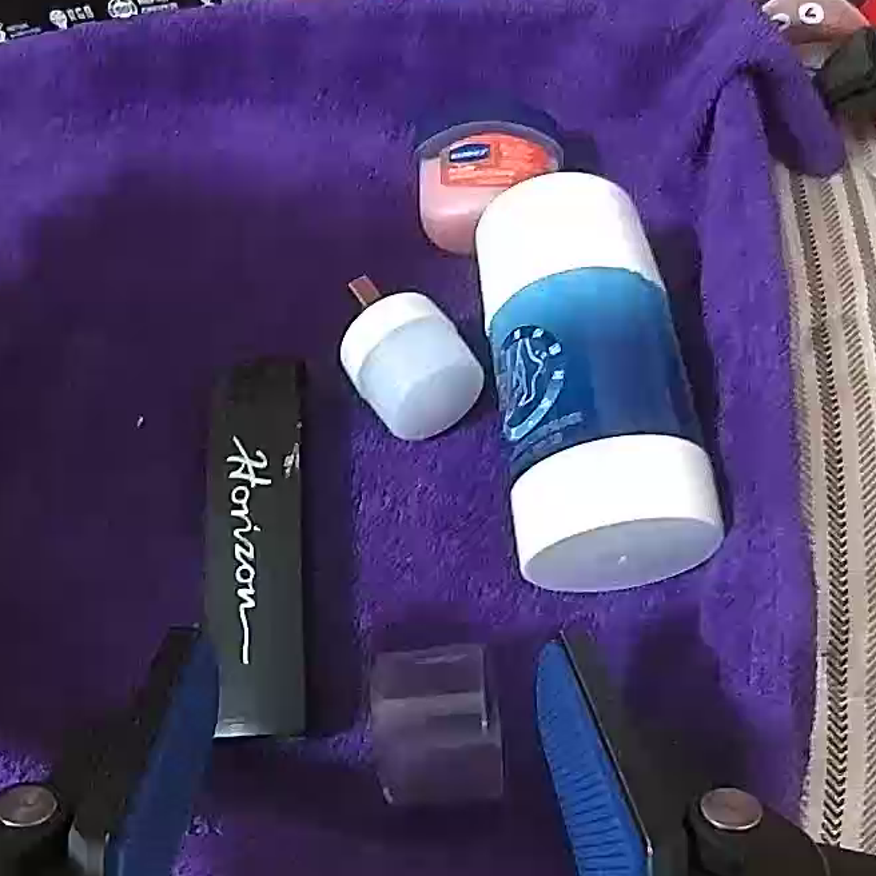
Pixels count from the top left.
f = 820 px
If a crop box centered on the black Horizon bar were slid until it was centered on the pink Vaseline jar, would it slide left or right? right
If x runs from the photo's left edge rightward, is the black Horizon bar's x minus the white USB plug's x positive? no
For an arm entering from the left edge of the camera's view, which of the blue-and-white bottle at 597,389 or the white USB plug is first in line? the white USB plug
